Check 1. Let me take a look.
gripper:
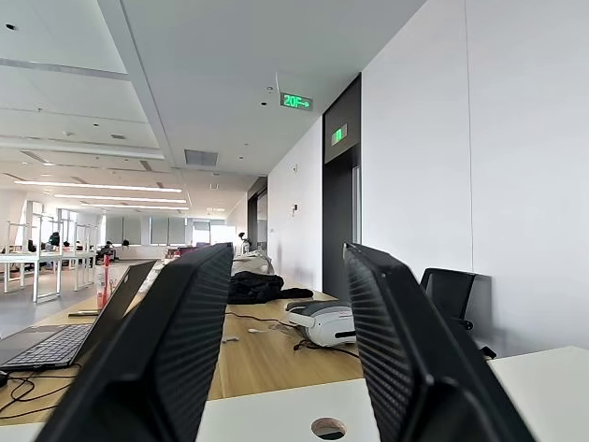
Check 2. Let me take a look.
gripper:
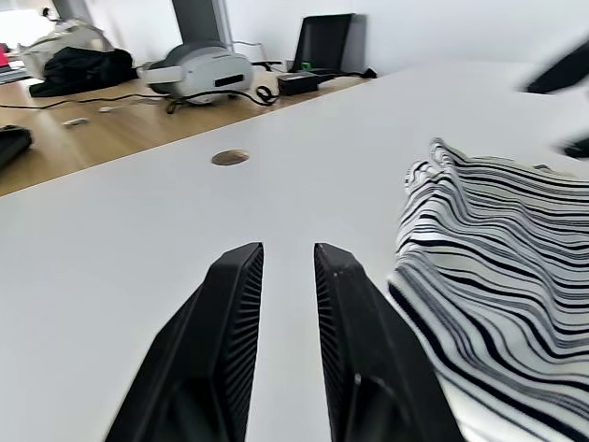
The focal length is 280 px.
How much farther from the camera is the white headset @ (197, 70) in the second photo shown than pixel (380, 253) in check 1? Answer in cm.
49.3 cm

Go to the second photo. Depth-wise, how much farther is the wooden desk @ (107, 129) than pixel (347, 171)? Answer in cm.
22.6 cm

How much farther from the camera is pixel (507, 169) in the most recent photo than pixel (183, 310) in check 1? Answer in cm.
20.2 cm

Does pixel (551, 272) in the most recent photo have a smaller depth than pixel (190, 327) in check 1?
no

